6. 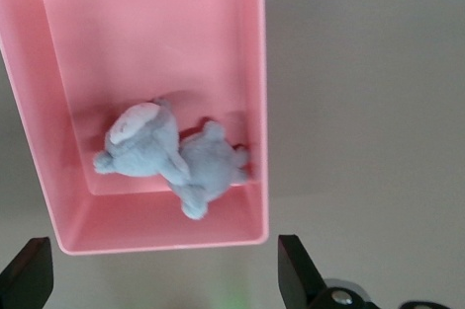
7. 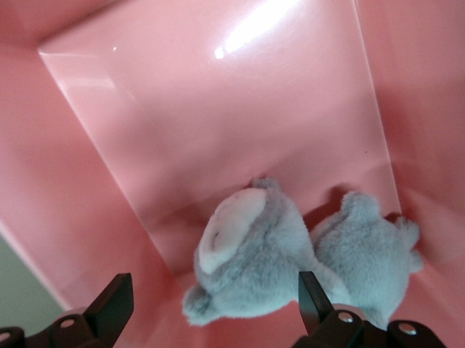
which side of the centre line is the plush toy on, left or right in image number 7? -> right
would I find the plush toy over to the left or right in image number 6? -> left
